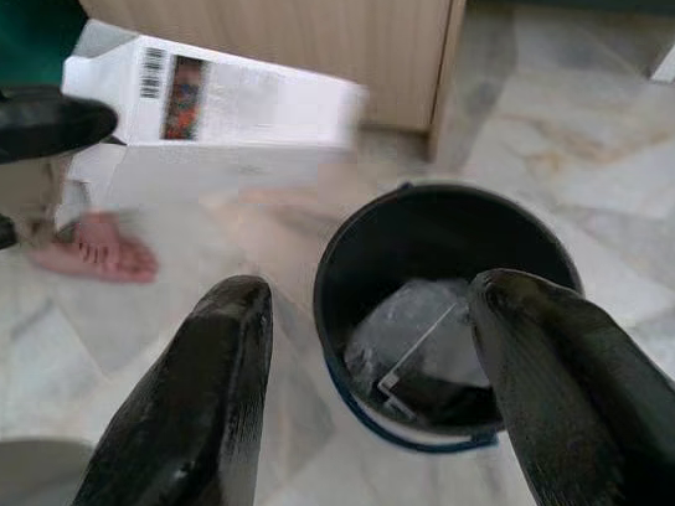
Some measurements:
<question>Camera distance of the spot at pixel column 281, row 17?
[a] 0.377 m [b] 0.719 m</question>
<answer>b</answer>
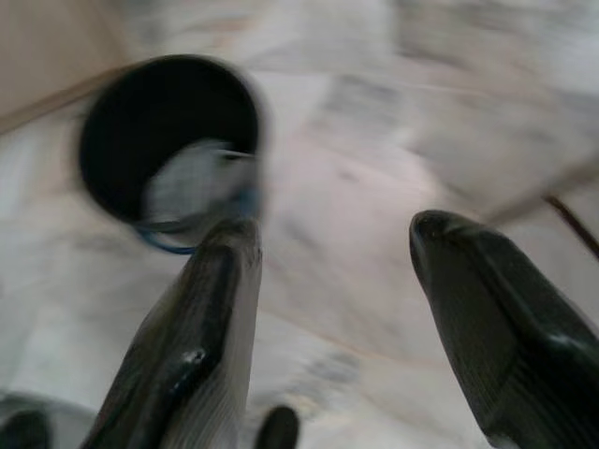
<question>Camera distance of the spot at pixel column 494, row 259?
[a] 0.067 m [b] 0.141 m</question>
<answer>a</answer>
